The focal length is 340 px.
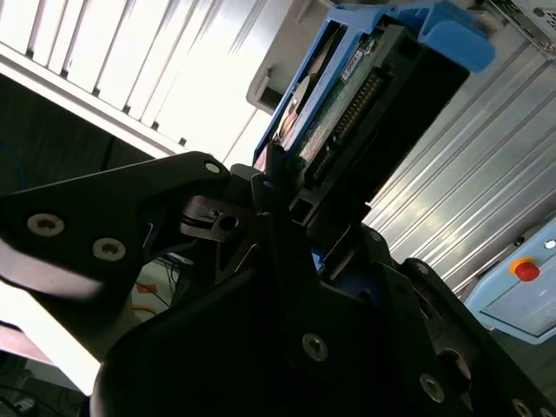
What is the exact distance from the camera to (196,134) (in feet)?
1.484

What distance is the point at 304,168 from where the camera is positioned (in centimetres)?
13.1

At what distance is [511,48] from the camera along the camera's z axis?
1.300 feet

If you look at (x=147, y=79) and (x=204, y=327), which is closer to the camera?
(x=204, y=327)

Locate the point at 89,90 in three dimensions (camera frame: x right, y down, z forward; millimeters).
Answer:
(-232, -143, 421)

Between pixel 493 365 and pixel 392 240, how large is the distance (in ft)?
1.530

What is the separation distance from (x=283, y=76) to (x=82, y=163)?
1247 mm

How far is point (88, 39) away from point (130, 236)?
1.366 ft

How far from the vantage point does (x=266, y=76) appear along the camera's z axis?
38.4 cm

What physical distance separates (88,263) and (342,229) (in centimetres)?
8.9

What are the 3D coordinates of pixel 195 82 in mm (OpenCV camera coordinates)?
(-100, -151, 417)

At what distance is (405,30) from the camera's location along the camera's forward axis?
0.331ft

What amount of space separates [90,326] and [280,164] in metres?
0.102

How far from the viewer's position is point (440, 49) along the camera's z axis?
0.095m

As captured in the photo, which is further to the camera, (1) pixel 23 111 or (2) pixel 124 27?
(1) pixel 23 111

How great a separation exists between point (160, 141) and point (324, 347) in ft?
1.430

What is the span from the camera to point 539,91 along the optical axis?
16.63 inches

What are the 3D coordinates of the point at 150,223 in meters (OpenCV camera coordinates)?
(-0.035, 0.005, 0.095)

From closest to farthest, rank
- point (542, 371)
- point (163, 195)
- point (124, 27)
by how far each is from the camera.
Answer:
point (163, 195), point (124, 27), point (542, 371)

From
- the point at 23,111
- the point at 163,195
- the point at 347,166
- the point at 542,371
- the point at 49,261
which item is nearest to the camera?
the point at 49,261

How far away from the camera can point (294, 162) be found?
14.7 centimetres

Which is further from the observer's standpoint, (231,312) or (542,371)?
(542,371)

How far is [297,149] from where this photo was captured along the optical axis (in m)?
0.154
